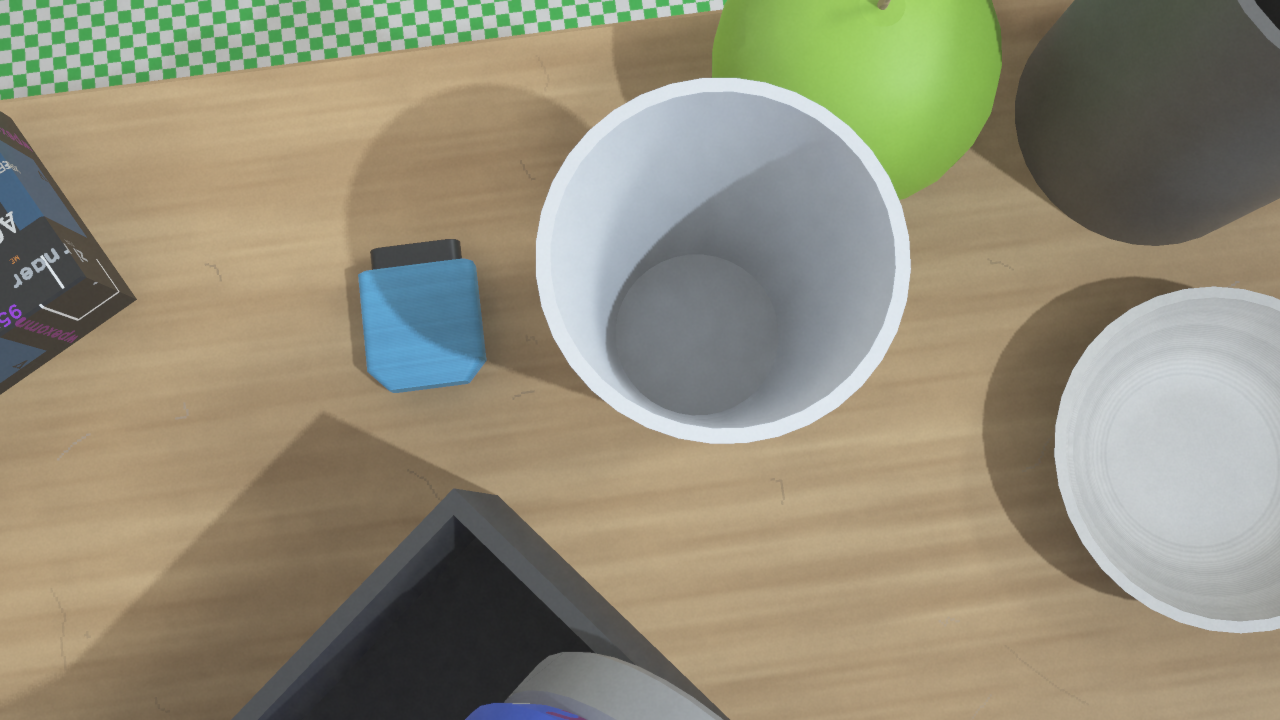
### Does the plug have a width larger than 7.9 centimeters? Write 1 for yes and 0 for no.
0

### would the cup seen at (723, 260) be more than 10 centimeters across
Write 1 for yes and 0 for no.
0

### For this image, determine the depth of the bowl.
Roughly 30.4 centimeters.

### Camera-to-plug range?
Roughly 30.2 centimeters.

